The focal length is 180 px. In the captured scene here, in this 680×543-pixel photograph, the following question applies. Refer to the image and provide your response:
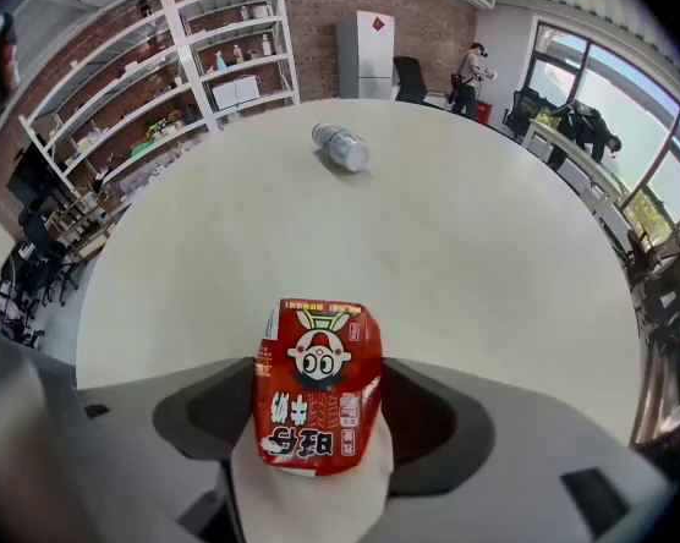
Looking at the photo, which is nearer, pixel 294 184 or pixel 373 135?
pixel 294 184

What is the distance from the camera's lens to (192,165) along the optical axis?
1.008ft

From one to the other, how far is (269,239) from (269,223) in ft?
0.09

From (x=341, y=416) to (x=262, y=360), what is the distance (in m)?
0.05

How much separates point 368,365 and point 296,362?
36 mm

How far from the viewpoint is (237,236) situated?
0.21 meters

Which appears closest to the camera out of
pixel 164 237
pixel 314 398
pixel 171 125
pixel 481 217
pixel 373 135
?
pixel 314 398

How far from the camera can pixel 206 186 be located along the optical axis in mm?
267

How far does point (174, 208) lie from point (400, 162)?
0.41 m

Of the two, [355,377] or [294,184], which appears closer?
[355,377]

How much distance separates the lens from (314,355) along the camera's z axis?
0.281 ft

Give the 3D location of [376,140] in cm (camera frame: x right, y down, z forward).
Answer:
(8.5, -28.3, 35.8)

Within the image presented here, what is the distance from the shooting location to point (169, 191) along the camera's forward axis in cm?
26.1

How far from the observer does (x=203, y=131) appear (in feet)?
6.18

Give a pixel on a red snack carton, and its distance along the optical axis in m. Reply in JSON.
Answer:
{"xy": [318, 382], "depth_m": 0.081}

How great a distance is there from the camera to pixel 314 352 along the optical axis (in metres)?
0.09

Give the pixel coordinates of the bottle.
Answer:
(339, 147)

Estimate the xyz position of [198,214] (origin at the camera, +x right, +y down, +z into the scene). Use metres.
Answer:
(-0.212, -0.089, 0.228)

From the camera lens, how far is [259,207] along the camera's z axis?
0.24m
